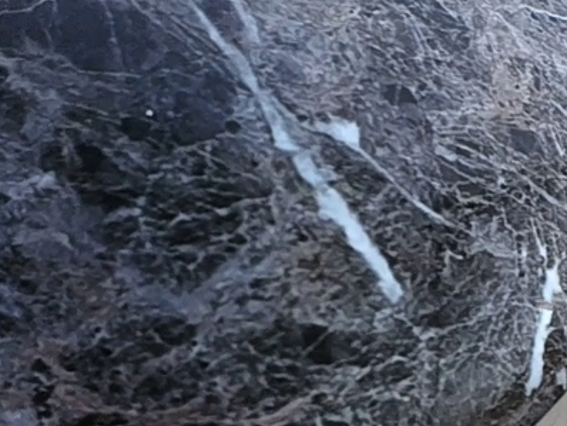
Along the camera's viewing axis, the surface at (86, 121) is 9.7 centimetres out.
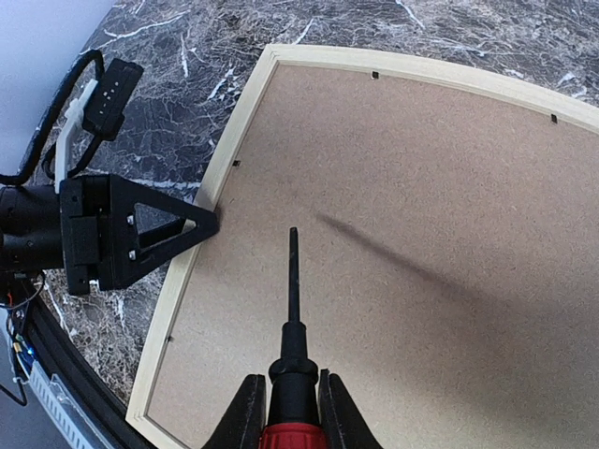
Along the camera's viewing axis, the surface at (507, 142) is 16.6 centimetres out.
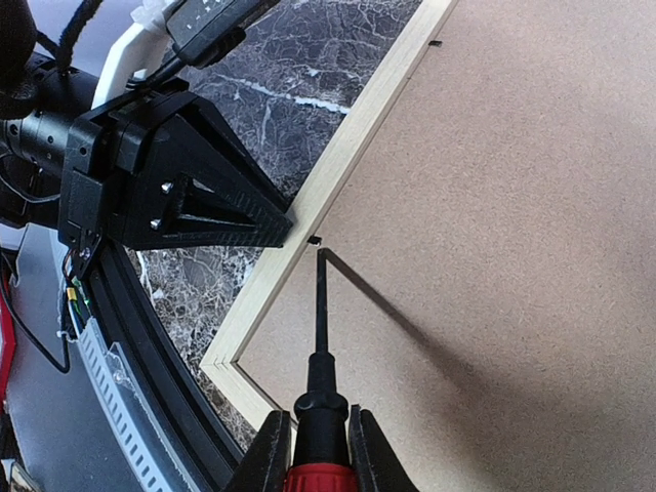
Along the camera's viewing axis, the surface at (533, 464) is 10.6 centimetres out.
